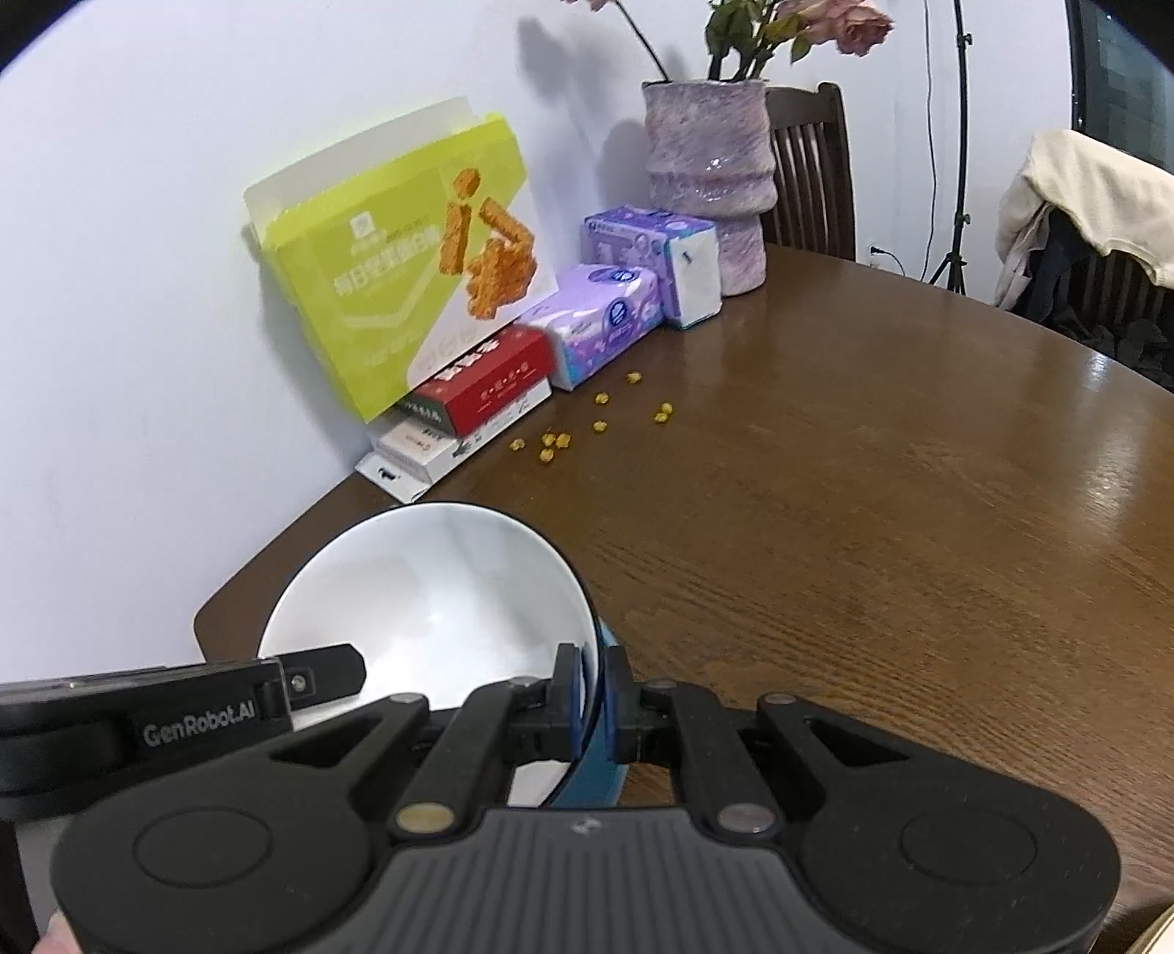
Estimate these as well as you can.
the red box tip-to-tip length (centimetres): 11.5
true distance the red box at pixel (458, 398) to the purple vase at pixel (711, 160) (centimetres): 33.8
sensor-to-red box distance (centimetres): 38.3
